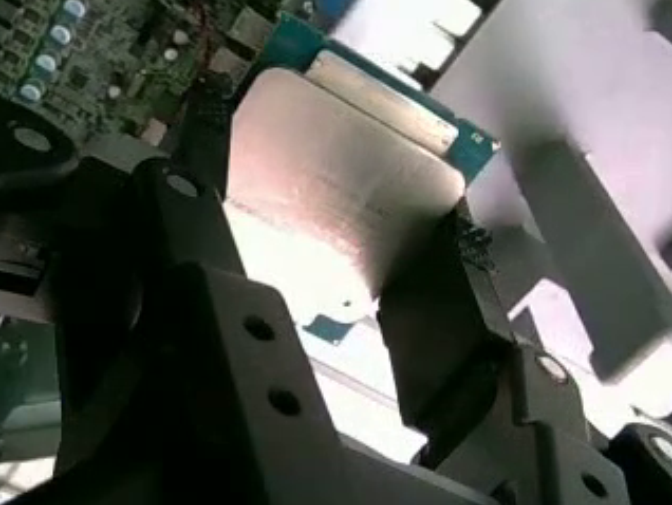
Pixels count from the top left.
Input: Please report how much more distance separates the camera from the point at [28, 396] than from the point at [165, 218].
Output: By about 16.0 cm.
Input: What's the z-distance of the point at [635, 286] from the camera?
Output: I'd say 28.7 cm.
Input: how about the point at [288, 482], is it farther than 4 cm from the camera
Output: yes
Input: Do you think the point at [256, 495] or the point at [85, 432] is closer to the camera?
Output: Should be the point at [256, 495].
